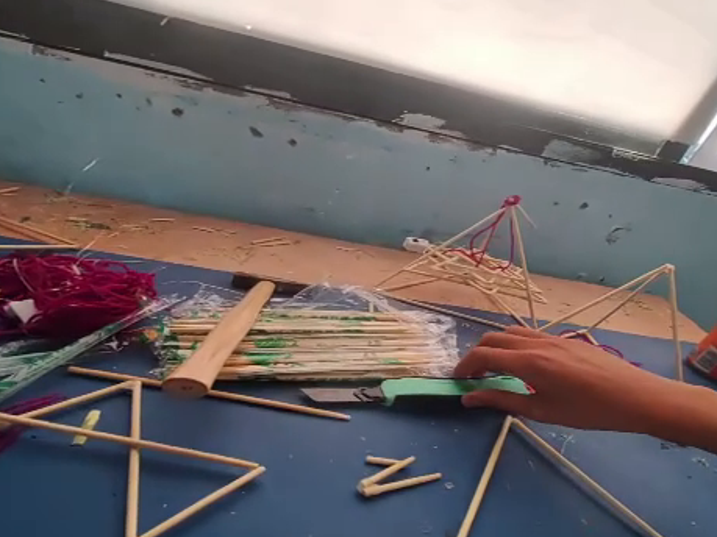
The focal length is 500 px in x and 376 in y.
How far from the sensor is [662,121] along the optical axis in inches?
26.03

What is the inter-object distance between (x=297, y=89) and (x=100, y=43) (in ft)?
0.744

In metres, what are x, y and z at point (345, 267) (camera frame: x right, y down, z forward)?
(-0.014, 0.000, 0.607)

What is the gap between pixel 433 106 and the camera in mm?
650

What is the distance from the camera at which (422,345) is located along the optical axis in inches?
16.71

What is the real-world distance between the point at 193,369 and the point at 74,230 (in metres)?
0.377

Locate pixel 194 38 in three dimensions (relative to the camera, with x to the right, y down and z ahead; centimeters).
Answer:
(-18.7, -35.2, 60.5)

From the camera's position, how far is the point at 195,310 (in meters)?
0.418

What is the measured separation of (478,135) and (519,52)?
134 mm

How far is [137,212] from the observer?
0.649m

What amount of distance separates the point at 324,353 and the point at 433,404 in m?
0.100

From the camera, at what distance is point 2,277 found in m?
0.405

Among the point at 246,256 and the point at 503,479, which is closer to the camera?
the point at 503,479

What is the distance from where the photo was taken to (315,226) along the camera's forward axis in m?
0.757

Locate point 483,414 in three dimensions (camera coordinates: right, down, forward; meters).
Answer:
(0.097, 0.150, 0.370)

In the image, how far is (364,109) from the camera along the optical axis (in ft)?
2.145

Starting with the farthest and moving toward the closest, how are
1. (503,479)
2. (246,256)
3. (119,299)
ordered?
(246,256) > (119,299) > (503,479)

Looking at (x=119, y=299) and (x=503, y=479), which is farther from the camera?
(x=119, y=299)

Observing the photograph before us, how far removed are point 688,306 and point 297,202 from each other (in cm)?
73.3

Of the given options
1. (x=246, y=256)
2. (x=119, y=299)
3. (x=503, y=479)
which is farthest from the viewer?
(x=246, y=256)

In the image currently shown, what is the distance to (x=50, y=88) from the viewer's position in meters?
0.638

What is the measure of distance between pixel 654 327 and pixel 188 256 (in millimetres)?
596
